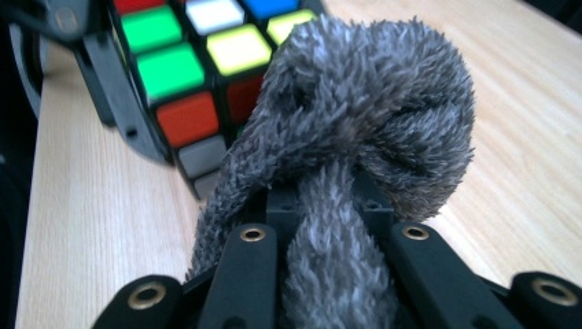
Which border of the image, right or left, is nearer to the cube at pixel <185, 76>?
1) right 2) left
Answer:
2
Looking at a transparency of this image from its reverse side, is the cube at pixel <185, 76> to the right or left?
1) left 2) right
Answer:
2
